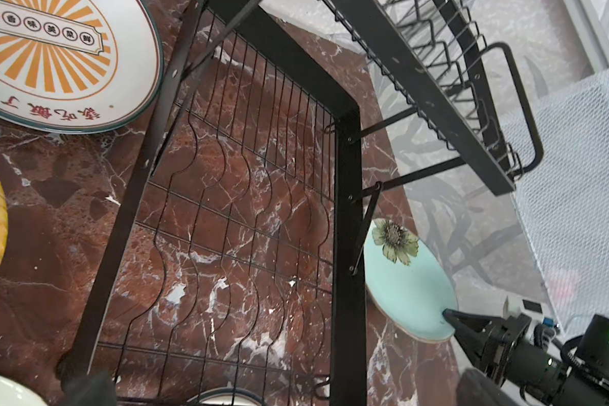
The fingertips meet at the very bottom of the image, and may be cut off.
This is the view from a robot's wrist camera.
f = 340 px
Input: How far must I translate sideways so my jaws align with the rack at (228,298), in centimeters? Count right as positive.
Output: -5.7
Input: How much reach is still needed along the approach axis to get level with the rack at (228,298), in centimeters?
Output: 21.7
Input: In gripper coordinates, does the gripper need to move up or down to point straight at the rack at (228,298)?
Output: down
